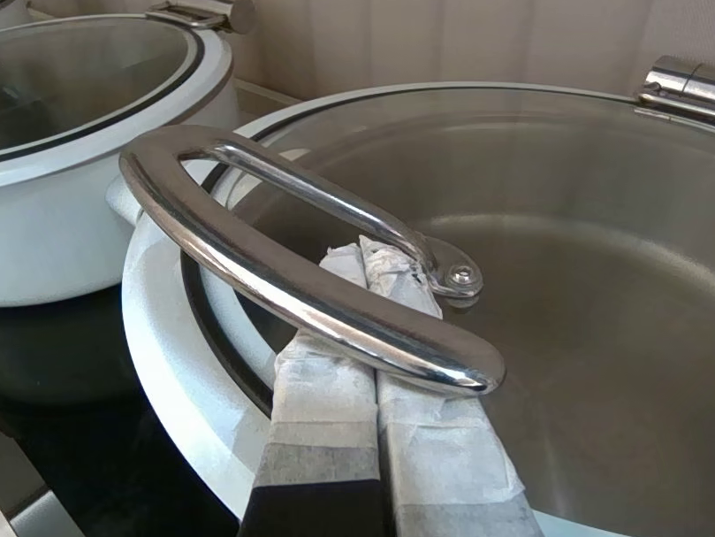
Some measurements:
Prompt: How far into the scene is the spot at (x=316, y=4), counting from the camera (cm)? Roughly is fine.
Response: about 53 centimeters

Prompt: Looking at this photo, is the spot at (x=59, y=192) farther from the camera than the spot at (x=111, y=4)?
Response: no

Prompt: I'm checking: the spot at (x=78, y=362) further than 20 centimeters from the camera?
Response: yes

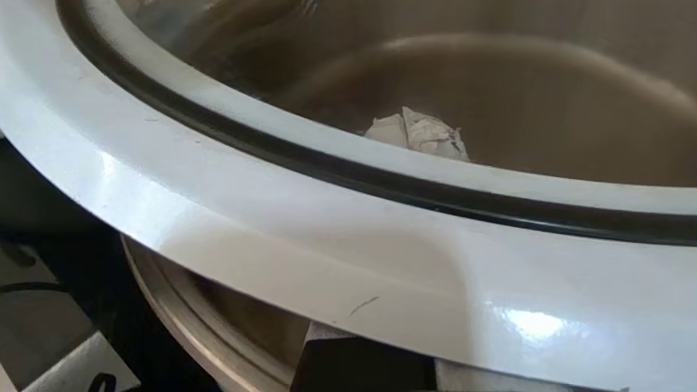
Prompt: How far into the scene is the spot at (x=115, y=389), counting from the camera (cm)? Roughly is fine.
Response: about 24 centimeters

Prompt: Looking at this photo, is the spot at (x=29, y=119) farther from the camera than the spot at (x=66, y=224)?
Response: no

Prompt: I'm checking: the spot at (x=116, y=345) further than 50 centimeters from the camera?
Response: no

